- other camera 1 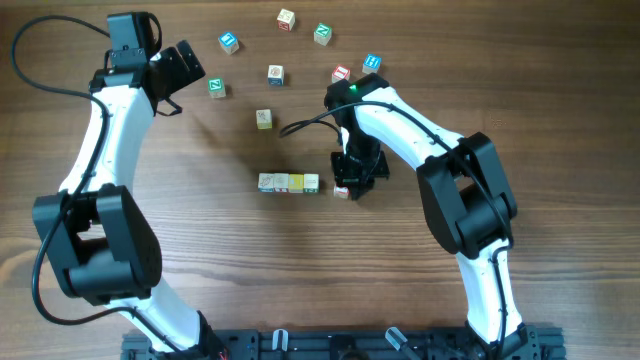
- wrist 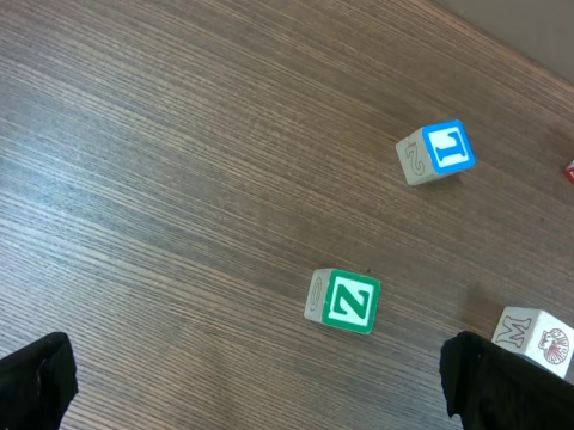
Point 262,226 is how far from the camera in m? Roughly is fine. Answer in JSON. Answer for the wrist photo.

{"answer_m": 0.24}

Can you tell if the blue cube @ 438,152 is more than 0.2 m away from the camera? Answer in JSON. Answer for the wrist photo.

{"answer": true}

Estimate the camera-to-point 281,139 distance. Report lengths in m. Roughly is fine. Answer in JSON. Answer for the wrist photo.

{"answer_m": 0.25}

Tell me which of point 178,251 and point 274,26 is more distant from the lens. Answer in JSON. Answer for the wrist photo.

{"answer": "point 274,26"}

